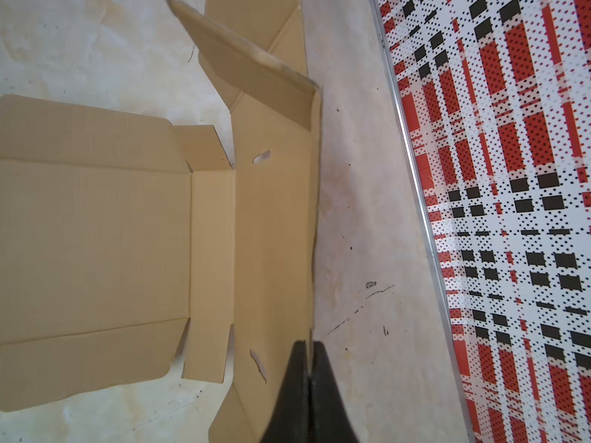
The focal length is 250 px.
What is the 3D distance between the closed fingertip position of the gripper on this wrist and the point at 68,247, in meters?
0.233

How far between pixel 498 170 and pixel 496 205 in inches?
2.15

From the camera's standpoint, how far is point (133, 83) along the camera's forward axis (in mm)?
267

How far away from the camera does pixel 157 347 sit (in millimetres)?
246

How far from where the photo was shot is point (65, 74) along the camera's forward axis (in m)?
0.242

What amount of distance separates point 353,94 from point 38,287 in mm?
441

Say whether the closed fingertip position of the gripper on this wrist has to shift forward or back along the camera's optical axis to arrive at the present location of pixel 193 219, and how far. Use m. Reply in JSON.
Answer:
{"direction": "forward", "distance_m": 0.172}

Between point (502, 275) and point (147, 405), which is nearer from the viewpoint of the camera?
point (147, 405)

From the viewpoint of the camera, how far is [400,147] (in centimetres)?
44.8

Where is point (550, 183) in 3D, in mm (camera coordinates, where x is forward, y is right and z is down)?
(337, 359, -51)

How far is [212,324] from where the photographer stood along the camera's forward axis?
264mm

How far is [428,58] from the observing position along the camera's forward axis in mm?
440

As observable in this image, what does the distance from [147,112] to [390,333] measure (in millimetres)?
441

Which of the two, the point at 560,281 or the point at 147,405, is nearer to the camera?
the point at 147,405

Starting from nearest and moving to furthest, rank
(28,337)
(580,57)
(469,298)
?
(28,337), (580,57), (469,298)

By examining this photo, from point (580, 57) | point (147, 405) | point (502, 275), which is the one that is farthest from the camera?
point (502, 275)

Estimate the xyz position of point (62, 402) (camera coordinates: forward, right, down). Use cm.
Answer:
(22.6, -20.3, 14.8)

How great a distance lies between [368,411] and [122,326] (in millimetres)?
346

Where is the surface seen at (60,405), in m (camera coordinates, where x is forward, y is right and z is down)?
(0.226, -0.204, 0.150)

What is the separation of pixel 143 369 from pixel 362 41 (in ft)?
1.746

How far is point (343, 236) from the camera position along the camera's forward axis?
37.5 centimetres

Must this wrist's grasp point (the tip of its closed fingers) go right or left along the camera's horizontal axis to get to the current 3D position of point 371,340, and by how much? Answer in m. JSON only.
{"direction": "right", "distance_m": 0.117}

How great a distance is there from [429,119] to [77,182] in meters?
0.532

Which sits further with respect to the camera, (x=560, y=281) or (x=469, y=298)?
(x=469, y=298)

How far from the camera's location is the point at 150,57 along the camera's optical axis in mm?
276

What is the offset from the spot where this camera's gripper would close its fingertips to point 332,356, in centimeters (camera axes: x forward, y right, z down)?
(25.5, 5.1, 12.8)

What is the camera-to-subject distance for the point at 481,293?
1.497 ft
